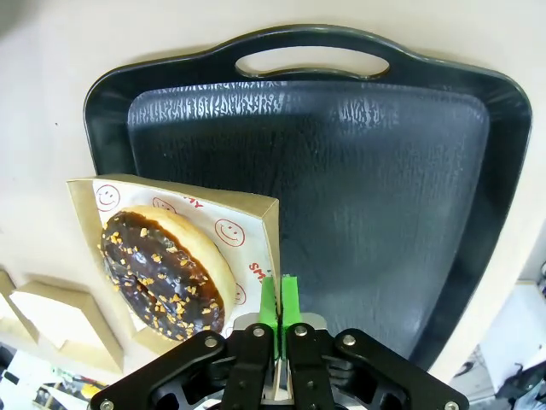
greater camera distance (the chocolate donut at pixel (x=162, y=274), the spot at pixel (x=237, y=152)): The spot at pixel (x=237, y=152)
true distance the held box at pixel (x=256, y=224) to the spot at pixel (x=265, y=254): 2.0 centimeters
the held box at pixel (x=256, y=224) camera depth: 13.8 centimeters
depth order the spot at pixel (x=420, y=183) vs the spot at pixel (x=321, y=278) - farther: The spot at pixel (x=321, y=278)
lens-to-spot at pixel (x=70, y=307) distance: 27.9 centimeters
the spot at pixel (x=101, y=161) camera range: 18.2 centimeters
